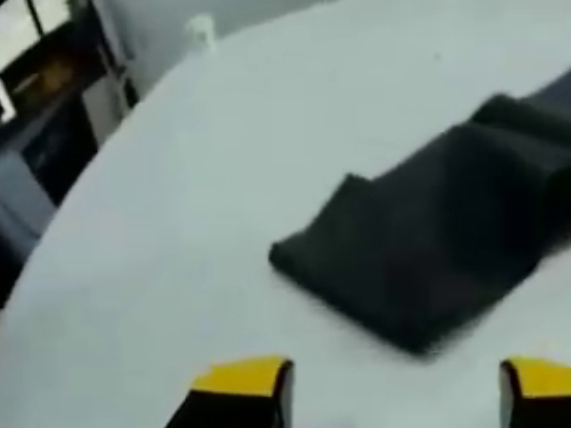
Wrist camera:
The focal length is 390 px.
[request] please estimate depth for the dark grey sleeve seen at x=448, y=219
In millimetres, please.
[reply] 184 millimetres
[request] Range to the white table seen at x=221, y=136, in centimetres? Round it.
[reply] 40 centimetres
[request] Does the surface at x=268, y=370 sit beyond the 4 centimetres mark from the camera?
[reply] yes
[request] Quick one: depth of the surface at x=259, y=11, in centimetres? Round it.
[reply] 236 centimetres
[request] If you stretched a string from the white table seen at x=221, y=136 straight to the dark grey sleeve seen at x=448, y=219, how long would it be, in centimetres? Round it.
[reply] 28 centimetres
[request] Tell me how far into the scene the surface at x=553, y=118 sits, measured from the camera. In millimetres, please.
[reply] 213 millimetres
